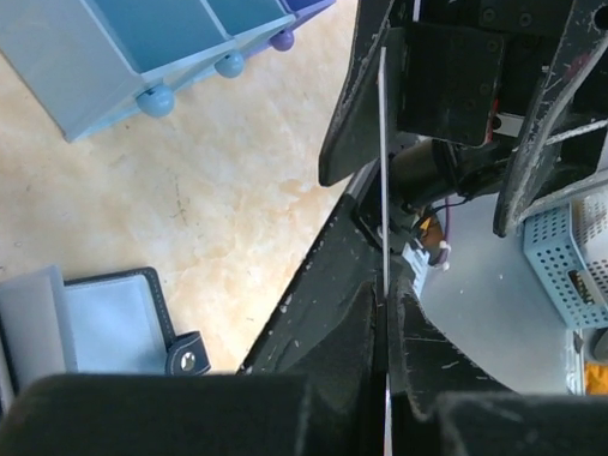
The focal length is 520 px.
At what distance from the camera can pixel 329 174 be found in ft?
0.598

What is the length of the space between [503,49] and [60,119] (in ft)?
0.738

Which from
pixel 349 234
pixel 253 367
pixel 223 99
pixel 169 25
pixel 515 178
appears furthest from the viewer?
pixel 349 234

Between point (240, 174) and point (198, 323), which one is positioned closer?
point (198, 323)

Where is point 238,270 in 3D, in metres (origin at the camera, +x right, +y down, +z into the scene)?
(-0.042, 0.028, 0.355)

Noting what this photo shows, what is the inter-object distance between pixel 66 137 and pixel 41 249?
6.3 centimetres

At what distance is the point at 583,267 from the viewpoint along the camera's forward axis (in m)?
0.749

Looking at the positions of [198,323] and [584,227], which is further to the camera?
[584,227]

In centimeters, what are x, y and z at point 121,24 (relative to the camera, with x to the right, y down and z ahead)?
(-10.7, -12.1, 32.5)

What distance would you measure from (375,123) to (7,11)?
0.619ft

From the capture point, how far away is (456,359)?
8.4cm

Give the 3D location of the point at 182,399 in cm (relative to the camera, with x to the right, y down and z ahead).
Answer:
(-0.8, 1.1, 3.5)

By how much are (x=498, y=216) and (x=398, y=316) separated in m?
0.064

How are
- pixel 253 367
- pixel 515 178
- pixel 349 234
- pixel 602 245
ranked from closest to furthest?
pixel 515 178 < pixel 253 367 < pixel 349 234 < pixel 602 245

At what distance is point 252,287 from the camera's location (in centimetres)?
36.0

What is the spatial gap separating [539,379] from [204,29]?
2.068ft

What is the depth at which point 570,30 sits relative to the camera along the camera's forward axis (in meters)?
0.157

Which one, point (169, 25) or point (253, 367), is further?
point (253, 367)

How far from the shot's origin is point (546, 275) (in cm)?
79.4

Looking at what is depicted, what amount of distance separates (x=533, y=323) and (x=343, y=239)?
0.434 metres

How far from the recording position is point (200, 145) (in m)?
0.366

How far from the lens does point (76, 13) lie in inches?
9.71

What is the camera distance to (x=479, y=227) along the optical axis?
0.692 m
